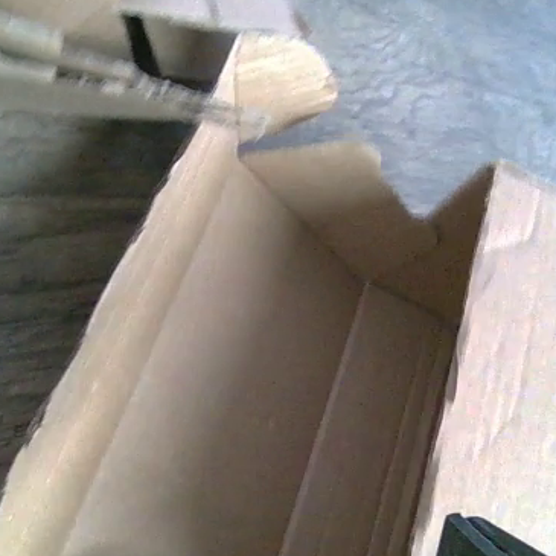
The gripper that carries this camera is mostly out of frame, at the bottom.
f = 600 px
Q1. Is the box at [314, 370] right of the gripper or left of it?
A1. right

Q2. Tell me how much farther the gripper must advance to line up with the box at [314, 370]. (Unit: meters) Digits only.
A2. 0.136

